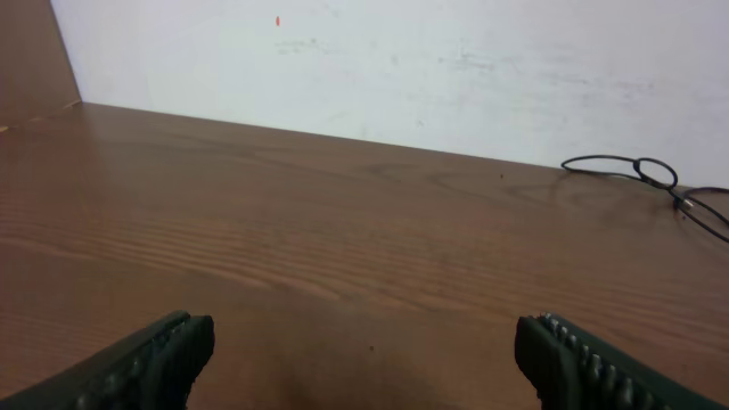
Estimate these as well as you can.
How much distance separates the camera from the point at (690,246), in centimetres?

About 44.1 cm from the camera.

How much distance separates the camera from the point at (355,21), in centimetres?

About 53.5 cm from the camera.

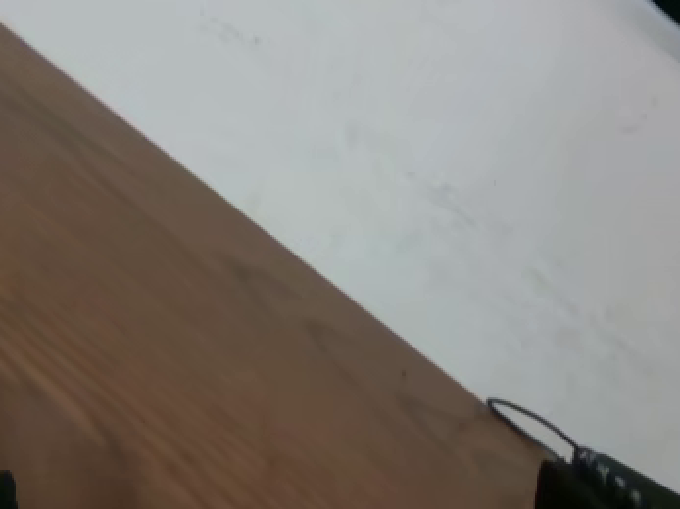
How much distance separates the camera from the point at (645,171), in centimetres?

About 60.6 cm from the camera.

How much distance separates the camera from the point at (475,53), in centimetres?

About 58.4 cm from the camera.

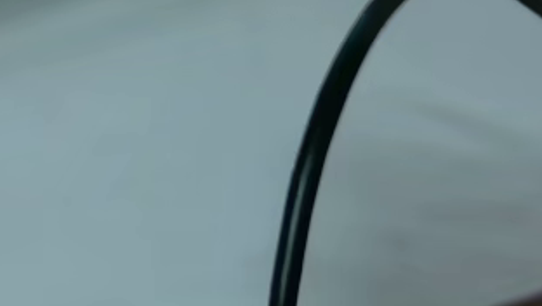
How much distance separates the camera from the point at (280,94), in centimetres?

About 34.5 cm from the camera.

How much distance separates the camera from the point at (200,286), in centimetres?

About 42.0 cm from the camera.

